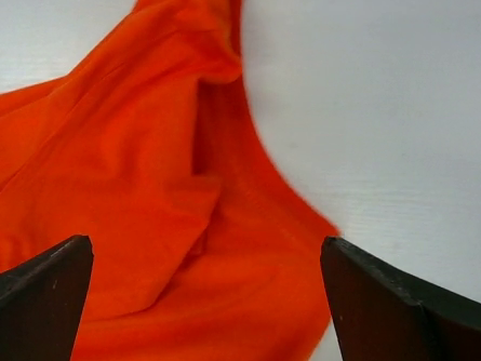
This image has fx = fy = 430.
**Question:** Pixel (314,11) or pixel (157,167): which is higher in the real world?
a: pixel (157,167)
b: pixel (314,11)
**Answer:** a

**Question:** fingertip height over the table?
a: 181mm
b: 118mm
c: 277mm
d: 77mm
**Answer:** b

